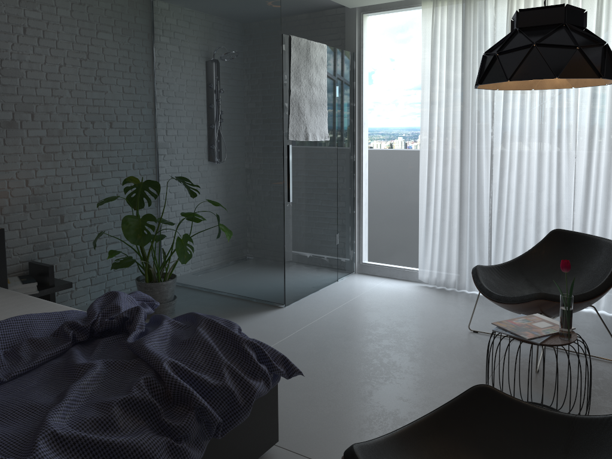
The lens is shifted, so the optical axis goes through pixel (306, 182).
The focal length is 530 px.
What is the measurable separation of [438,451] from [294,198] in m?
2.62

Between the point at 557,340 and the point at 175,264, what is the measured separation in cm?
272

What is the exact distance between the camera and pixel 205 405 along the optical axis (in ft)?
5.50

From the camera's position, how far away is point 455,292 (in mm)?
4485

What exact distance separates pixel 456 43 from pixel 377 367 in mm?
2707

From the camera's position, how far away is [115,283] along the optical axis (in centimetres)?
447

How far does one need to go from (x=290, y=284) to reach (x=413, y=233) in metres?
1.33

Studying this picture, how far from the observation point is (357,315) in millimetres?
3949

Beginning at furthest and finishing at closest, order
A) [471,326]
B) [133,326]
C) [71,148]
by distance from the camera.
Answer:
[71,148] → [471,326] → [133,326]

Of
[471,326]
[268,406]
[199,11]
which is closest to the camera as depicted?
[268,406]

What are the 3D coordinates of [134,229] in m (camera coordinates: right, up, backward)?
(-1.13, -0.31, -3.46)

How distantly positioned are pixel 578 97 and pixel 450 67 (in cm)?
101

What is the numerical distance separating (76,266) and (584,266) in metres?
3.68

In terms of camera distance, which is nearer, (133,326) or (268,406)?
(133,326)

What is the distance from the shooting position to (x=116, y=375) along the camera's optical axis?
1.79 meters

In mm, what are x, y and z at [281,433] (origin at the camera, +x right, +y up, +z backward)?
(-110, -1145, -2405)

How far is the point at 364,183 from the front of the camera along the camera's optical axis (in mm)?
5067

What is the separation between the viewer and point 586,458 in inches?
61.0

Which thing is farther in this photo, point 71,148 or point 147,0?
point 147,0

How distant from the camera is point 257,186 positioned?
13.7ft

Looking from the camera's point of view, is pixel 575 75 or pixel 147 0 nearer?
pixel 575 75

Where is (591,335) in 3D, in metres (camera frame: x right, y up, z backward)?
(1.91, -1.02, -3.52)

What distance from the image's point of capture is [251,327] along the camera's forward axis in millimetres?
3712
